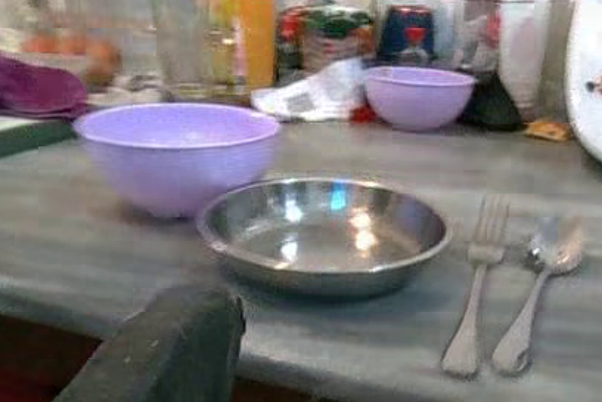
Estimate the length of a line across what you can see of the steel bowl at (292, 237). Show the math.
Real span ≈ 14.7 cm
Edges: (202, 237), (450, 237)
Span in the image = 450 - 202 = 248 px
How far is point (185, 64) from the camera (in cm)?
85.4
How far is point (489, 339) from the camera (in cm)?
32.2
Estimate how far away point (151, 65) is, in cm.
87.7
